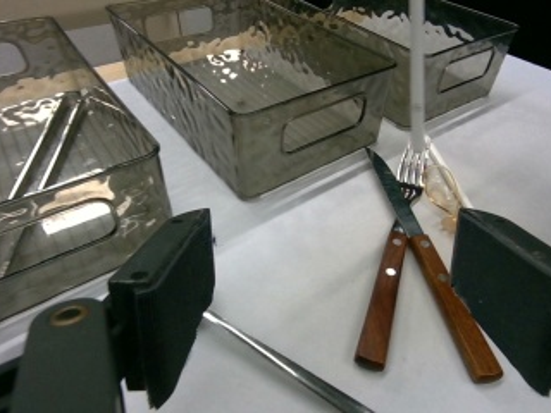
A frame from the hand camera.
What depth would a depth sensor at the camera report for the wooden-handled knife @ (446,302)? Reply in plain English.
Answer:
The wooden-handled knife @ (446,302) is at a depth of 8.4 inches.
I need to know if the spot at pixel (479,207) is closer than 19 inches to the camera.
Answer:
Yes
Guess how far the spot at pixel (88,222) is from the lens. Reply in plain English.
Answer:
Relative to the camera, the spot at pixel (88,222) sits at a depth of 10.6 inches.
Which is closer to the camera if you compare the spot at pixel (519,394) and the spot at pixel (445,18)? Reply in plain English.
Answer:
Of the spot at pixel (519,394) and the spot at pixel (445,18), the one in front from the camera's view is the spot at pixel (519,394).
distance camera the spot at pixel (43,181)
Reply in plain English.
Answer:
The z-distance from the camera to the spot at pixel (43,181) is 12.0 inches.
